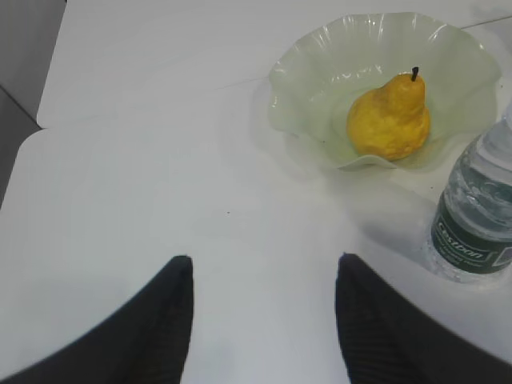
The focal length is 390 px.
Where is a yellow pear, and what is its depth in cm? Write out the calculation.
Position in the image: (388, 120)
Edges: (375, 88), (410, 153)
Size in the image = sqrt((410 - 375)^2 + (153 - 88)^2) = 74 px
Physical size ≈ 6.7 cm
Distance = focal length * physical size / size in the image = 390 * 6.7 / 74 = 35.3 cm
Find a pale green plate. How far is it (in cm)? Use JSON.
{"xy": [353, 55], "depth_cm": 45.8}
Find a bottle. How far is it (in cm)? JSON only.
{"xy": [470, 239], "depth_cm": 25.5}
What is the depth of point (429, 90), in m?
0.429
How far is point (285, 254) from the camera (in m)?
0.353
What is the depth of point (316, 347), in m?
0.304
